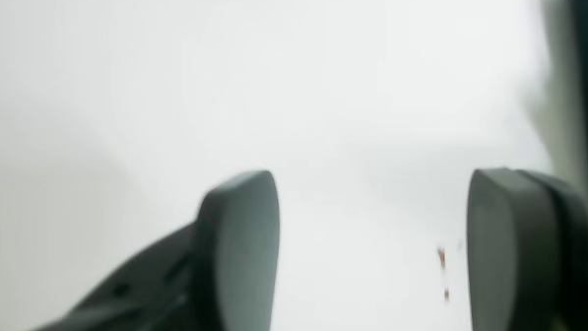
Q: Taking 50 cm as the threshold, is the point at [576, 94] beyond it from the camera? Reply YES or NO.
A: NO.
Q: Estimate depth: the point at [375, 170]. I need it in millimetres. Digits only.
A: 235
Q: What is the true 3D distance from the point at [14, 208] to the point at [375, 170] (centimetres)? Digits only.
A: 13.7
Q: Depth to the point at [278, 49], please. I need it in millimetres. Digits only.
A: 247
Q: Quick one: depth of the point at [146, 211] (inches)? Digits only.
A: 8.4
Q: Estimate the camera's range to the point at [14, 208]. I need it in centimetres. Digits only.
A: 20.7
